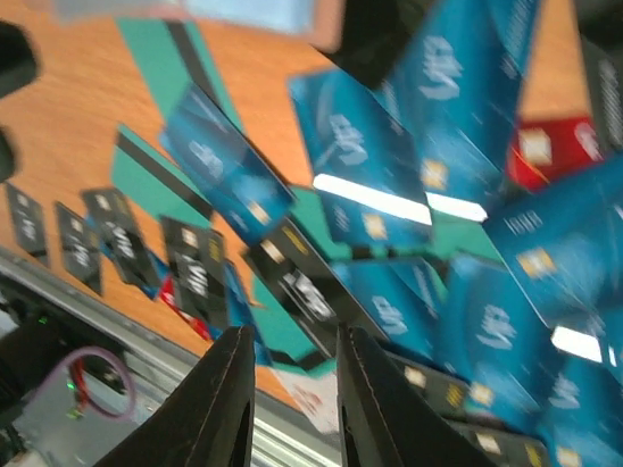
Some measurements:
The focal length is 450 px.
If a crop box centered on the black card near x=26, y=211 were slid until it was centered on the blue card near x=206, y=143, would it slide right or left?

Right.

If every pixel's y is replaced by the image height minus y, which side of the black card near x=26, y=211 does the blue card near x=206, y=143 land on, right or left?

Right.

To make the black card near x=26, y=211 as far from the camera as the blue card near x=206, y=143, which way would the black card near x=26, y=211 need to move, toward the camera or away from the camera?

Toward the camera.

